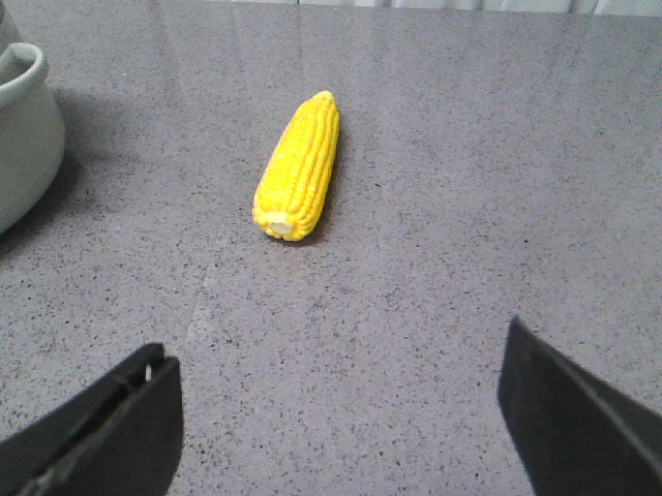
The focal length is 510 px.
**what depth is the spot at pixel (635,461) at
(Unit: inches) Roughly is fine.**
Looks like 3 in.

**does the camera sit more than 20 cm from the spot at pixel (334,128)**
yep

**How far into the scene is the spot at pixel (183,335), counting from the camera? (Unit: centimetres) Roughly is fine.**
Estimated at 33 cm.

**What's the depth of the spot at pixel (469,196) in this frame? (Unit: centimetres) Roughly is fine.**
About 43 cm from the camera.

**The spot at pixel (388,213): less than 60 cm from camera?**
yep

